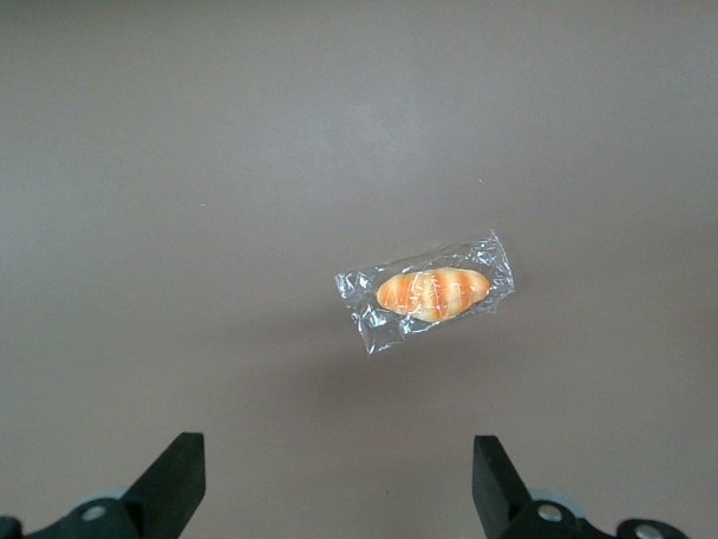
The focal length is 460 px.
### i need the depth for the spot at (428,307)
Answer in a sentence.
It's roughly 54.3 cm from the lens.

### what depth is the spot at (580,400) at
Tell me briefly.
About 58.1 cm from the camera.

### What's the depth of the spot at (459,387) in this frame? Answer in a sentence.
The depth is 58.6 cm.

### So how far is the spot at (575,432) from the spot at (459,387)? Answer in a sentence.
I get 16.4 cm.

### What is the distance between the camera and the spot at (217,453)? Answer in a sentence.
That's 60.9 cm.

